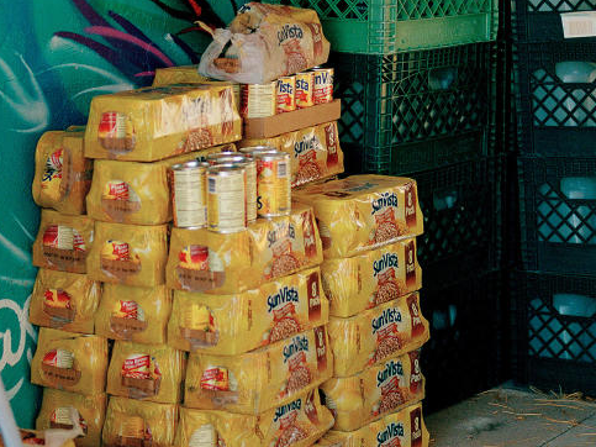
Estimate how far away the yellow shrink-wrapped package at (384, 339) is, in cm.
475.8
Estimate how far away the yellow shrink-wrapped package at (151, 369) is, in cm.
433.6
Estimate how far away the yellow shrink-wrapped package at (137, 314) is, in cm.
430.9
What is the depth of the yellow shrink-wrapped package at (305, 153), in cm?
483.6
